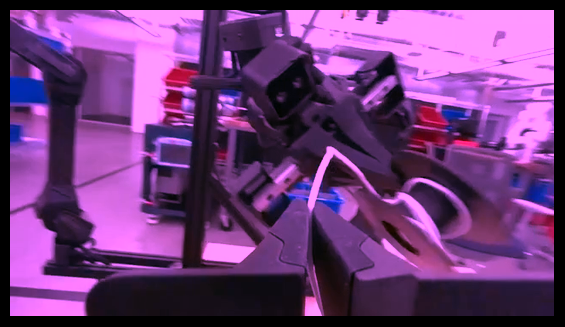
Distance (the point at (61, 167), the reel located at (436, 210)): 0.63 m.
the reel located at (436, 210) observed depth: 0.15 m.
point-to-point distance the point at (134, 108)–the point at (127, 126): 0.38 m.
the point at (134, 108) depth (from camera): 5.09 m.
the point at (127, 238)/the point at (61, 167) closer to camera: The point at (61, 167).
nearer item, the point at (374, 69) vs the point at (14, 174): The point at (374, 69).
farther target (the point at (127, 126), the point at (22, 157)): The point at (127, 126).
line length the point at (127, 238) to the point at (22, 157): 2.72 m.
